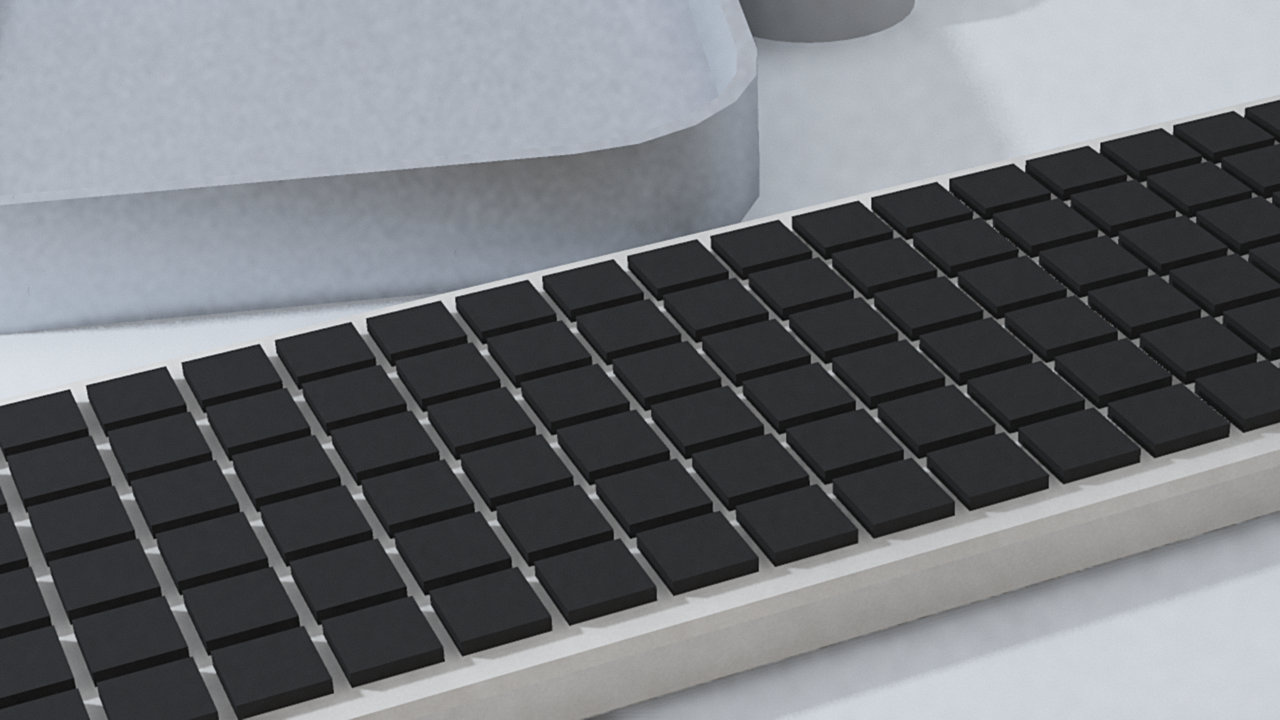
Give the range difference of pixel column 180, row 142 relative to pixel column 1041, row 568. Report lengths in inches. No need to be exact. Answer in JSON.
Answer: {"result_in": 7}
Camera-to-pixel column 643, row 255 range? Report lengths in inches. No need to be exact. Answer in JSON.
Answer: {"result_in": 21}
Which is the more faraway one, pixel column 157, row 561 or pixel column 285, row 271? Answer in JSON.
Answer: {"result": "pixel column 285, row 271"}
Find the depth of pixel column 1191, row 344. Report lengths in inches. No need to be exact. Answer in JSON.
Answer: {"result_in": 19}
Work out how far pixel column 871, row 4 is from the camera's viewpoint. Report lengths in inches. No need to be exact. Answer in JSON.
Answer: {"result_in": 26}
